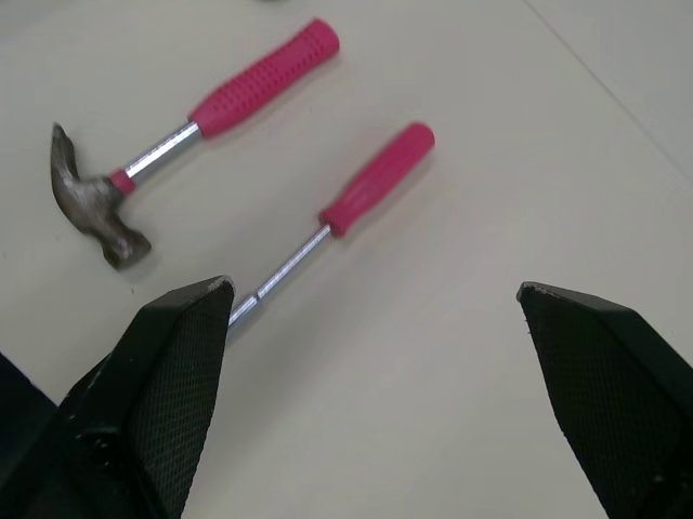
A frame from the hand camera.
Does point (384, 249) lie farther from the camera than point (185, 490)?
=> yes
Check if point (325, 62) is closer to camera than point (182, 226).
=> no
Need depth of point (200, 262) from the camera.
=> 211 millimetres
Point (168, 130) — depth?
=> 214 millimetres
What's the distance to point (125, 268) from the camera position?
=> 201 millimetres
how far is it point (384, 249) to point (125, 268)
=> 133 millimetres
